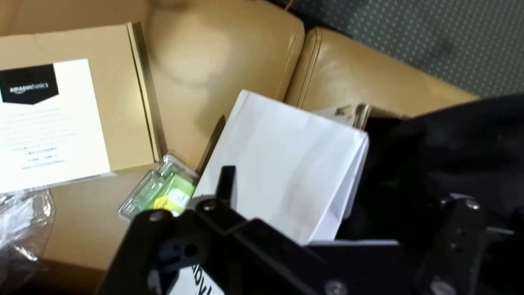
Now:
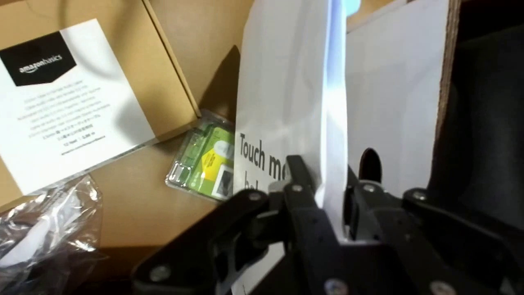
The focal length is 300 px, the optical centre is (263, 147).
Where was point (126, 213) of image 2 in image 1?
[72, 232]
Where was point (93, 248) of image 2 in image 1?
[35, 258]
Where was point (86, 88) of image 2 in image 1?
[60, 116]
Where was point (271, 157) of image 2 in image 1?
hidden
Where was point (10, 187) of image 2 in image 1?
out of view
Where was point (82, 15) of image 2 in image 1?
[77, 54]
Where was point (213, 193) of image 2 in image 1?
hidden
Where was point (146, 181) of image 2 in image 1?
[99, 207]
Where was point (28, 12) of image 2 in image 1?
[31, 43]
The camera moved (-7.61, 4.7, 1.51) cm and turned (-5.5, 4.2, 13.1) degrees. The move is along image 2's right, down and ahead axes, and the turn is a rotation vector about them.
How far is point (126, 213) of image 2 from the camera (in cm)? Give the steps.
Same point in image 1: (72, 232)
Lens distortion: small
Without the rotation = (72, 232) rotated by (5.5, -4.2, -13.1) degrees = (68, 249)
Parallax in x = 68 − 126 = -58 px
Pixels from centre = 68 − 263 = -195 px
Depth = (focal length × move right − pixels from centre × move ahead) / parallax = (300 × (-7.61) − (-195) × 1.51) / (-58) = (-2283 − (-294.45)) / (-58) = -1988.55 / (-58) = 34.3 cm
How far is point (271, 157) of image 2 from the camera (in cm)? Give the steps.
Same point in image 1: hidden, so can't triangulate
Depth by eye ≈ 20.3 cm
